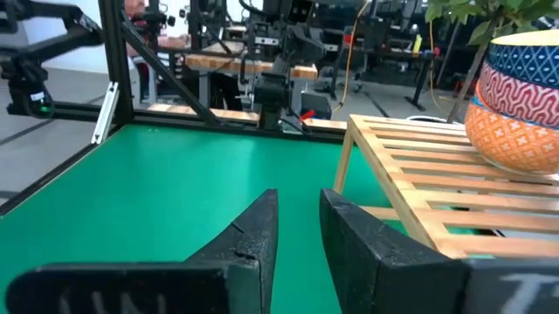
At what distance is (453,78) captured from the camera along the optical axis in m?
4.47

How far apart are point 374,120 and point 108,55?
1.951 ft

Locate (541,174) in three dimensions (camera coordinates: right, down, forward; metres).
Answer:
(0.249, 0.015, 0.268)

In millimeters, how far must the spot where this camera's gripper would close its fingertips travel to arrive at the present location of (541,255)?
174

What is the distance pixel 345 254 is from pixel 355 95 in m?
4.54

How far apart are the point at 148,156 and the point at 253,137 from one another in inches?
9.78

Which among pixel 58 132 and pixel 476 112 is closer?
pixel 476 112

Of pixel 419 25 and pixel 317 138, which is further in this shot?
pixel 419 25

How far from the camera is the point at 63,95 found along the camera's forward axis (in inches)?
119.08

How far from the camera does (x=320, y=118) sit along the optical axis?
2.12 m

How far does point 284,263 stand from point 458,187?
220mm

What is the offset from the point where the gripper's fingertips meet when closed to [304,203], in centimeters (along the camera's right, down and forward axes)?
(3.2, 5.9, 37.6)

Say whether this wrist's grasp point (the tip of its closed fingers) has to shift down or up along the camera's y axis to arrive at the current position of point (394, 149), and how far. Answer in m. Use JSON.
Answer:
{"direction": "up", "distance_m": 0.028}

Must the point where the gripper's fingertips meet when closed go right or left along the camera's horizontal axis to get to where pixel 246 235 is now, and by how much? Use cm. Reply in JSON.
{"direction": "left", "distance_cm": 1.8}

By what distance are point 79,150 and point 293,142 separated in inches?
18.17

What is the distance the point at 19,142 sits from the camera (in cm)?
225.7

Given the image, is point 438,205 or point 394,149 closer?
point 438,205

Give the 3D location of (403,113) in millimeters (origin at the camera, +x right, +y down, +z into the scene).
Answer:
(1647, -591, 3774)

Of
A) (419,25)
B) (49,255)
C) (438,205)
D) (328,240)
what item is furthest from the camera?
(419,25)

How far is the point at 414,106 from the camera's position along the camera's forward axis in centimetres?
409.3

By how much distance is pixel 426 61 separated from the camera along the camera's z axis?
4.24 metres

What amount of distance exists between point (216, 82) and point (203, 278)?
6.299ft

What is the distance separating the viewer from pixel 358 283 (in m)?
0.07

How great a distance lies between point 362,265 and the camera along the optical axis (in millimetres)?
70

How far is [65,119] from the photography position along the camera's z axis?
2.312ft

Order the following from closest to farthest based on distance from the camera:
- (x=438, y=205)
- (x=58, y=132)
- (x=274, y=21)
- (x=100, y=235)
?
(x=438, y=205) < (x=100, y=235) < (x=274, y=21) < (x=58, y=132)

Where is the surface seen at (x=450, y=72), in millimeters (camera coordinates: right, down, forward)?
(2689, -1344, 4439)
